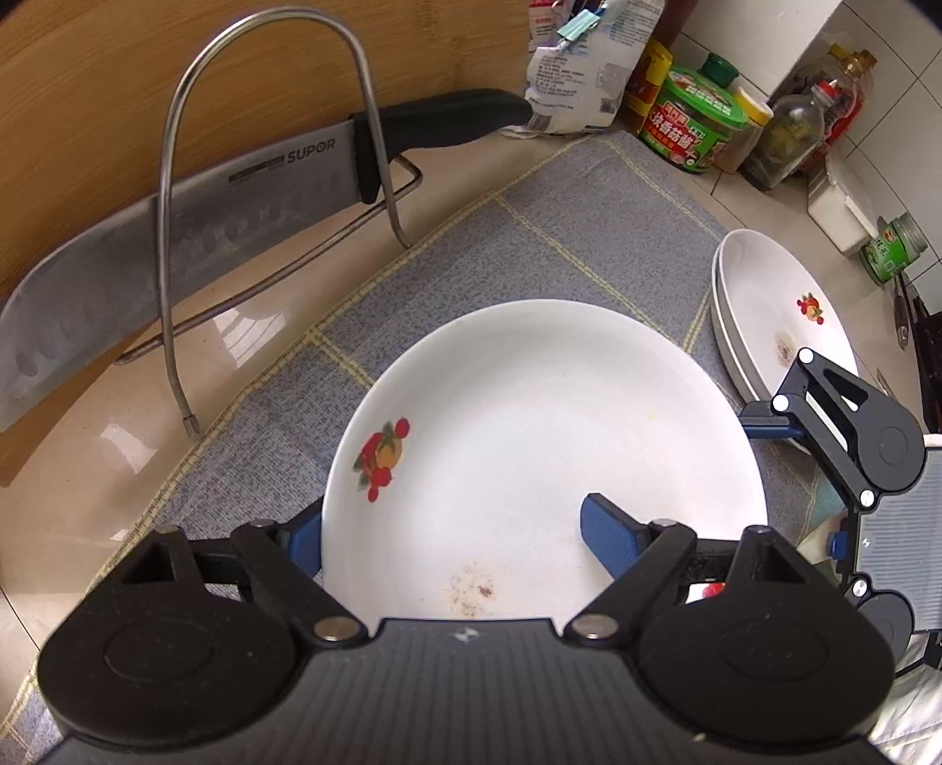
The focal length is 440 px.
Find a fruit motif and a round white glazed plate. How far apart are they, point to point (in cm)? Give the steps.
Fruit motif: at (381, 452), depth ≈ 13.7 cm
Round white glazed plate: at (465, 466), depth ≈ 15.4 cm
Gap in the image plane ≈ 2.8 cm
Depth gap = 15.4 - 13.7 = 1.7 cm
Straight-line distance = sqrt(gap in the image plane^2 + depth gap^2) = sqrt(2.8^2 + 1.7^2) = 3.3 cm
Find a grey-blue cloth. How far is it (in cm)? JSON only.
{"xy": [600, 224], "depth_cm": 27.6}
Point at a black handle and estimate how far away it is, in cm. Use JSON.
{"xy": [459, 117], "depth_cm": 17.6}
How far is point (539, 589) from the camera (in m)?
0.145
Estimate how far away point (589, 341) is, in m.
0.164
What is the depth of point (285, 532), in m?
0.100
